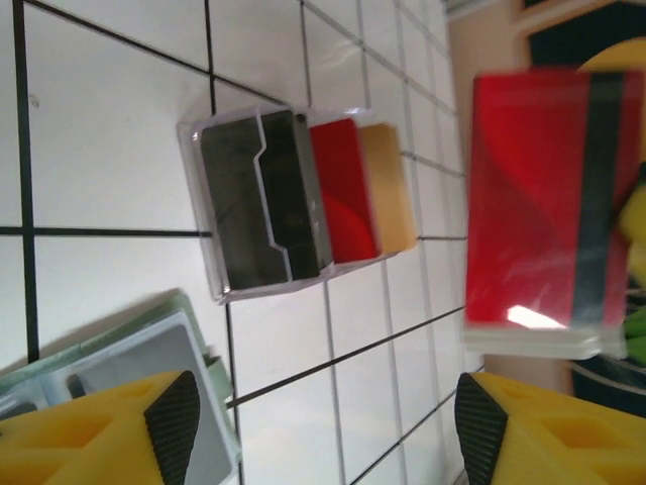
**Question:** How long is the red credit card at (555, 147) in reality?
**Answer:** Approx. 8.5 cm.

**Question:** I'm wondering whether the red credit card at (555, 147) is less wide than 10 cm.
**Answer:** Yes.

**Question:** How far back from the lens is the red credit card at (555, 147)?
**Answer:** Approx. 13.0 cm.

